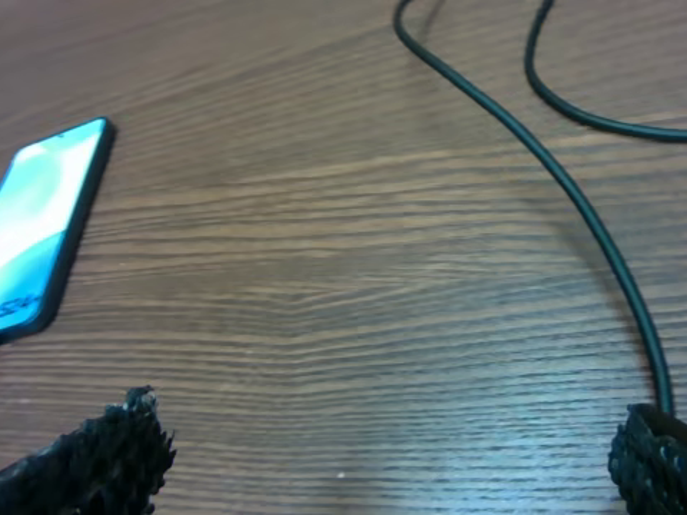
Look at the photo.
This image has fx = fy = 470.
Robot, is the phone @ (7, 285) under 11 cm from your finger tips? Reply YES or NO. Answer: NO
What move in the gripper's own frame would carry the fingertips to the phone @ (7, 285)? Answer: 20.6 cm left / 4.3 cm down / 13.9 cm forward
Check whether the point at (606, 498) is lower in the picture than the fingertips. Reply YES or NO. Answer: YES
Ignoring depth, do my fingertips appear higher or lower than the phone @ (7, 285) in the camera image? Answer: lower
